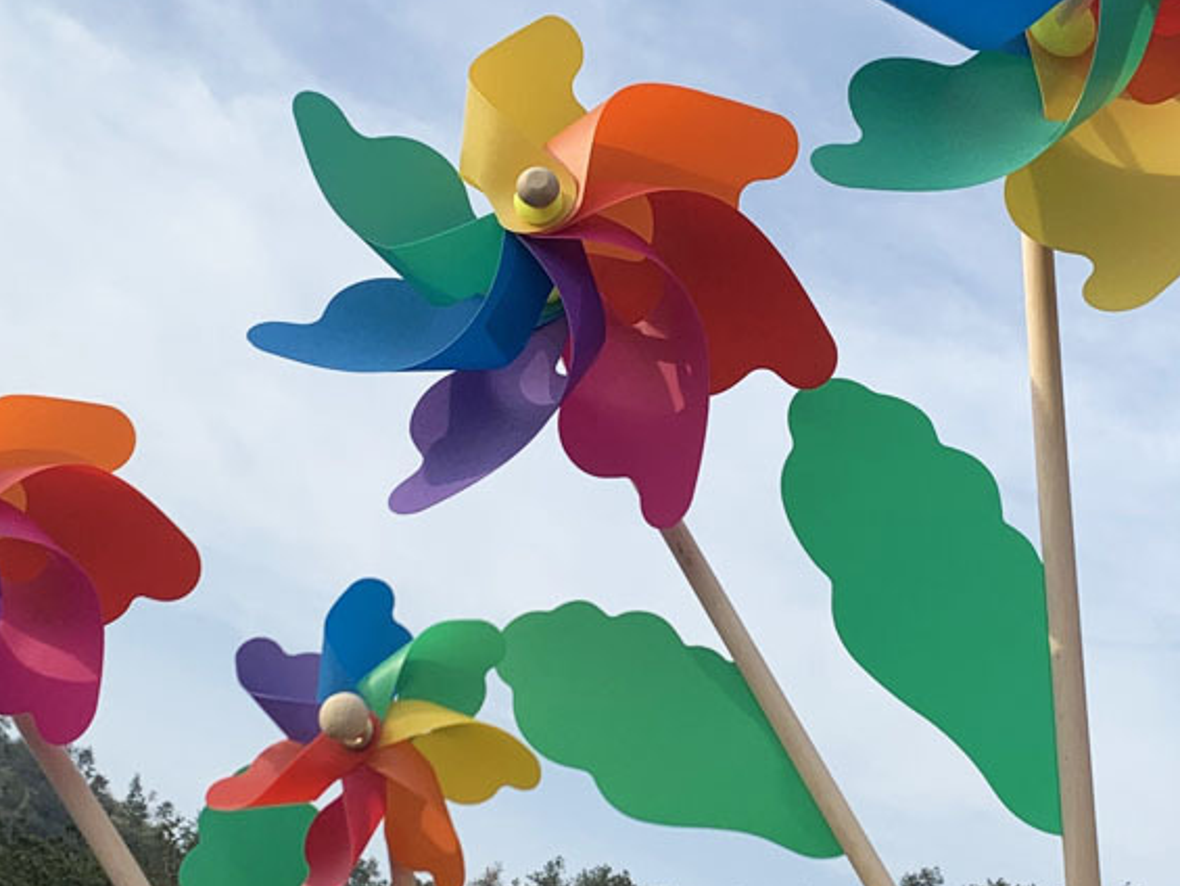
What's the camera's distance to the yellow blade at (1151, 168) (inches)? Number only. 42.2
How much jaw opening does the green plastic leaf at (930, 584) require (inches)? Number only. 3.9
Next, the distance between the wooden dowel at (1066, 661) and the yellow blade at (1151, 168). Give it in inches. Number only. 8.5
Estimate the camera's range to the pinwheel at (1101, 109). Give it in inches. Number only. 42.6
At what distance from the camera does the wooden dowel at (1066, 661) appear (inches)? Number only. 40.9
